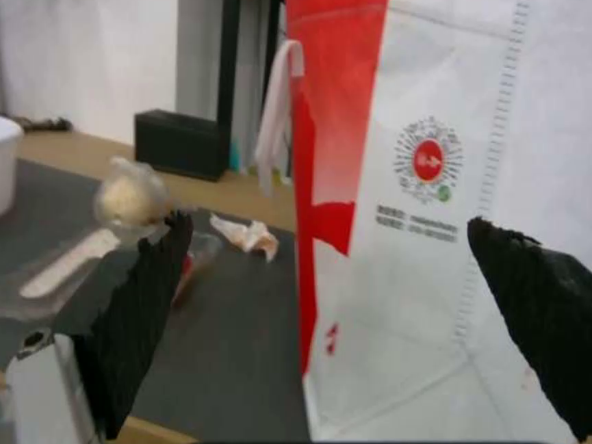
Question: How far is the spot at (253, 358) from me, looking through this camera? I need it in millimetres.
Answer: The camera is 369 millimetres from the spot at (253, 358).

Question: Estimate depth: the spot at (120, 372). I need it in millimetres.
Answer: Depth: 79 millimetres.

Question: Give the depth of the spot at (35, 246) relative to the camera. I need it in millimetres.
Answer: The camera is 466 millimetres from the spot at (35, 246).

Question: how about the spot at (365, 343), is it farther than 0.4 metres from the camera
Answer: no

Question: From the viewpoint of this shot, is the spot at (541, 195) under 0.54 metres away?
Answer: yes

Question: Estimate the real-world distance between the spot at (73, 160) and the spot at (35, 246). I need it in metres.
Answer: 0.377 metres or so.

